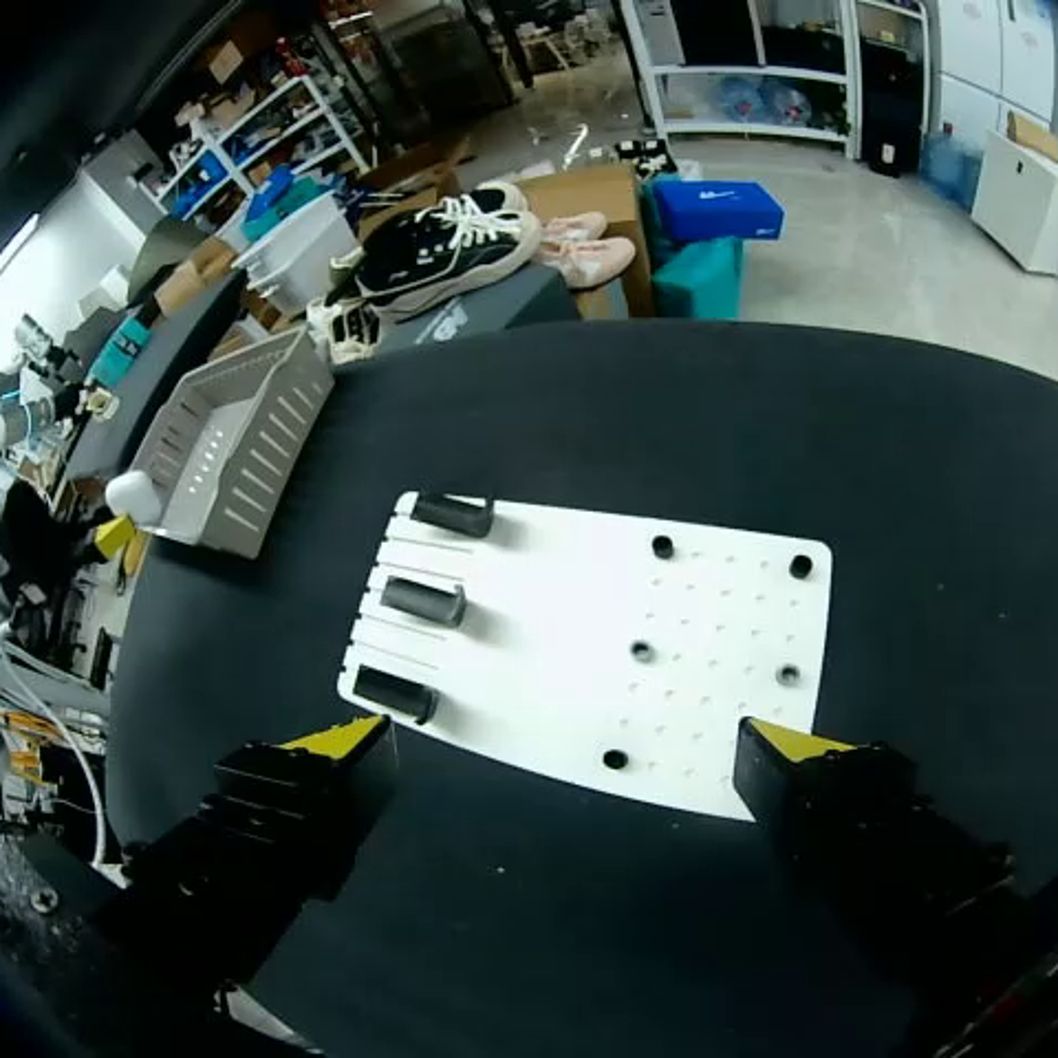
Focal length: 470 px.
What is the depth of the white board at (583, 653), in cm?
27.6
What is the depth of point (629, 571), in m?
0.268
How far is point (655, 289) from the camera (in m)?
1.014
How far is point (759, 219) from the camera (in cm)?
92.3
